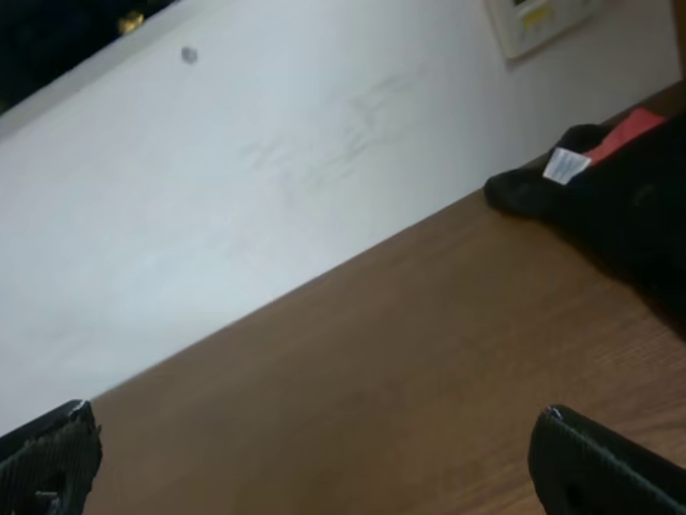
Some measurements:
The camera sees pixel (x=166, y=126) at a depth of fifty-seven centimetres.
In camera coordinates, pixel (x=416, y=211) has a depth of sixty-seven centimetres.
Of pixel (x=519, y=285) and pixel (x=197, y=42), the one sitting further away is pixel (x=197, y=42).
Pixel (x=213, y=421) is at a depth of fifty-one centimetres.
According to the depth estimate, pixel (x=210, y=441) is forty-eight centimetres from the camera.
